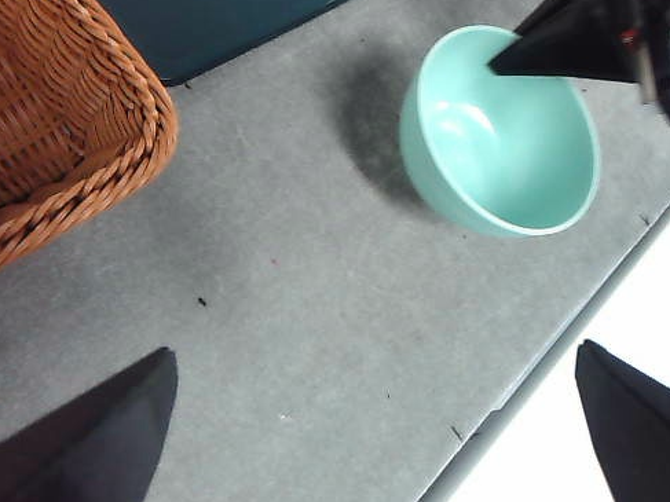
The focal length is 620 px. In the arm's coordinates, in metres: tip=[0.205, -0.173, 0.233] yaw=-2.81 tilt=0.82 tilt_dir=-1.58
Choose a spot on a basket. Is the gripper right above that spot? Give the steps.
Basket: pixel (52, 124)
Going straight down, the gripper lands at: (237, 433)
Error right in the image ≈ -0.104 m
Error up in the image ≈ 0.140 m
Image right, in the arm's axes = (cos(yaw), sin(yaw)) = (cos(-2.81), sin(-2.81)) = (-0.946, -0.326)
Image up, in the arm's axes = (-sin(yaw), cos(yaw)) = (0.326, -0.946)
Move = error right × image right + error up × image up = -0.104 × (-0.946, -0.326) + 0.140 × (0.326, -0.946) = (0.144, -0.099) m
New position = tip + move = (0.205, -0.173) + (0.144, -0.099) = (0.349, -0.272) m
Distance to move = √(0.144² + (-0.099)²) = 0.175 m
Lined up (within 0.02 m)? 0.175 ≥ 0.02, so no
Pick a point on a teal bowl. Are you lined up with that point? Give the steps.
Teal bowl: pixel (501, 156)
Going straight down, the gripper lands at: (237, 433)
Error right in the image ≈ 0.148 m
Error up in the image ≈ 0.166 m
Image right, in the arm's axes = (cos(yaw), sin(yaw)) = (cos(-2.81), sin(-2.81)) = (-0.946, -0.326)
Image up, in the arm's axes = (-sin(yaw), cos(yaw)) = (0.326, -0.946)
Move = error right × image right + error up × image up = 0.148 × (-0.946, -0.326) + 0.166 × (0.326, -0.946) = (-0.086, -0.205) m
New position = tip + move = (0.205, -0.173) + (-0.086, -0.205) = (0.119, -0.378) m
Distance to move = √((-0.086)² + (-0.205)²) = 0.222 m
Lined up (within 0.02 m)? 0.222 ≥ 0.02, so no
